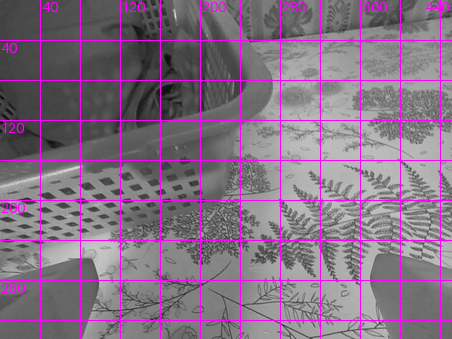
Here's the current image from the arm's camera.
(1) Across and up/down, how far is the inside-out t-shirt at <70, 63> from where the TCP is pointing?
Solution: 150 millimeters left and 50 millimeters up
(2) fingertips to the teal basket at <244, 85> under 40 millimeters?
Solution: no
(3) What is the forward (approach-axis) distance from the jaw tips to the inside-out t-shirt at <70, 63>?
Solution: around 202 millimeters
